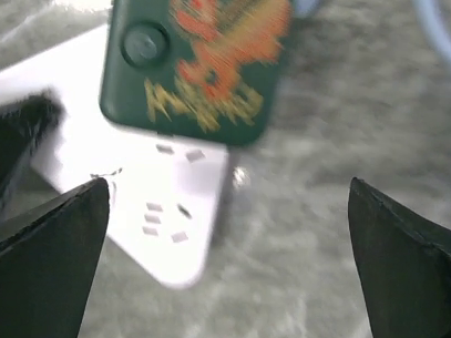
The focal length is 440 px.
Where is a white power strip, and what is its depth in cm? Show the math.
Location: (167, 181)
Opposite edges: (31, 57), (209, 238)
Span in the image = sqrt((209 - 31)**2 + (238 - 57)**2) = 254 px
Physical span ~ 11.5 cm
Distance = focal length * physical span / span in the image = 440 * 11.5 / 254 = 19.9 cm
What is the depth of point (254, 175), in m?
0.232
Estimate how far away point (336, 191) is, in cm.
22.7
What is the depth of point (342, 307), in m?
0.239
